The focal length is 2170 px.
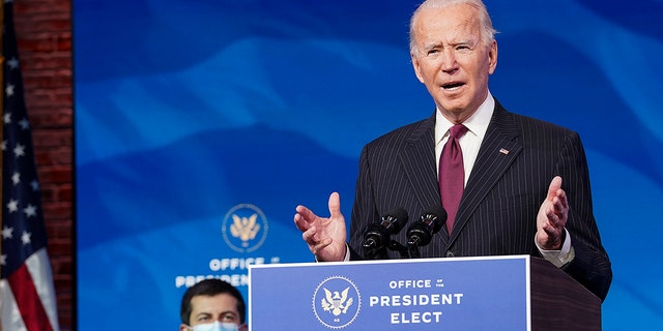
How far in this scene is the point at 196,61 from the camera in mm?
11023

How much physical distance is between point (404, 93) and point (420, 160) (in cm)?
454

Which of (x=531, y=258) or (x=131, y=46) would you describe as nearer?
(x=531, y=258)

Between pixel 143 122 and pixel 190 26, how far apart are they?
21.6 inches

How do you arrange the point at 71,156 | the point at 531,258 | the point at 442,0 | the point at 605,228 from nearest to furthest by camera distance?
the point at 531,258
the point at 442,0
the point at 605,228
the point at 71,156

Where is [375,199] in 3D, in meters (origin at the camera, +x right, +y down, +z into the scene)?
(0.12, 0.09, 6.03)

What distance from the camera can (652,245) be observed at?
963 centimetres

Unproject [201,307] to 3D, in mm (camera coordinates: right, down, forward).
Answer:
(-618, 677, 10297)

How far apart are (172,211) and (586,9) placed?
94.8 inches

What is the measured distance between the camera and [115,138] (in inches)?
441

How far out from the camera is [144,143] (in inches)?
437

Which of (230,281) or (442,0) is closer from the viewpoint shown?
(442,0)

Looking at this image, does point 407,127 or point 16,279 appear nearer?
point 407,127

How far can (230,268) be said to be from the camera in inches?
421

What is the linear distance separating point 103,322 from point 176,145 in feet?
3.26

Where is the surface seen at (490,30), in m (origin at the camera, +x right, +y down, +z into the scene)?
(0.44, -0.37, 5.96)

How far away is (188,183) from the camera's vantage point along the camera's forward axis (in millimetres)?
10992

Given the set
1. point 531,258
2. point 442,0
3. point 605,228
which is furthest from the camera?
point 605,228

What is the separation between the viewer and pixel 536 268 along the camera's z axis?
4355 millimetres

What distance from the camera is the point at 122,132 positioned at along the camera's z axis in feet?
36.7

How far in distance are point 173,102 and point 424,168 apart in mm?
5269

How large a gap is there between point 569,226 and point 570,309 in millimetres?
917

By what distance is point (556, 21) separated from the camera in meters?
10.1
